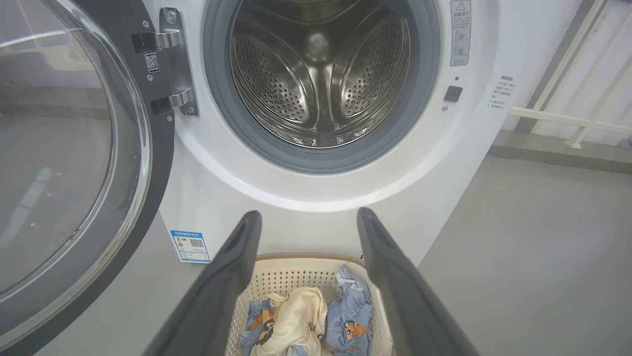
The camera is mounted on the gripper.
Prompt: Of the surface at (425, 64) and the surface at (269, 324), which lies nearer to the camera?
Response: surface at (425, 64)

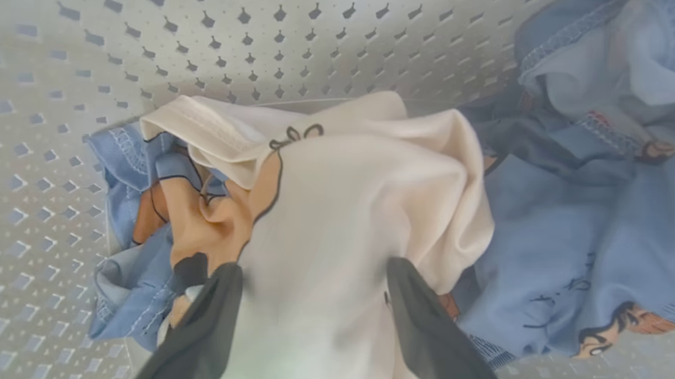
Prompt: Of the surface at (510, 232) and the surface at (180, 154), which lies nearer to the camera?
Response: surface at (510, 232)

